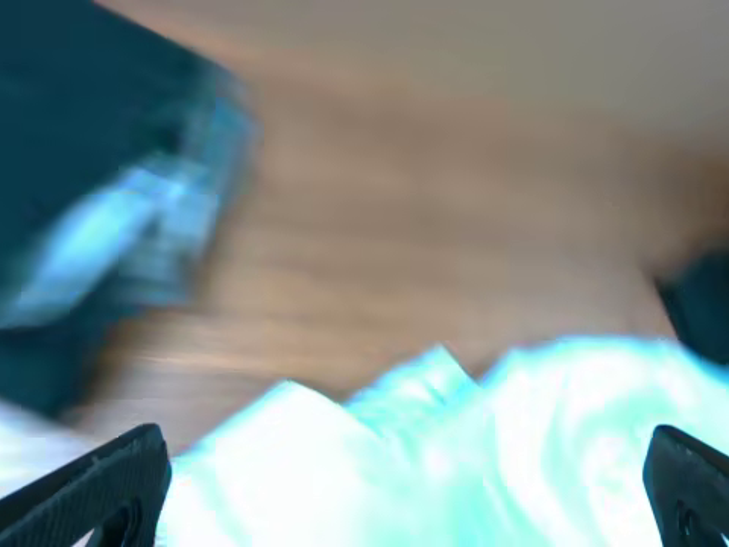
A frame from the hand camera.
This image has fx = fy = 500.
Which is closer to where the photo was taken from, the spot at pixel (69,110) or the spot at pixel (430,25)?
spot at pixel (69,110)
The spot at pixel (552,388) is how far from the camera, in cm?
48.2
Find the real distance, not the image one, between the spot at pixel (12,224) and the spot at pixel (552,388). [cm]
45.8
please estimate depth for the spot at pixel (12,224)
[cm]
31.9
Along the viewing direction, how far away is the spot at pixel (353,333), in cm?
44.9
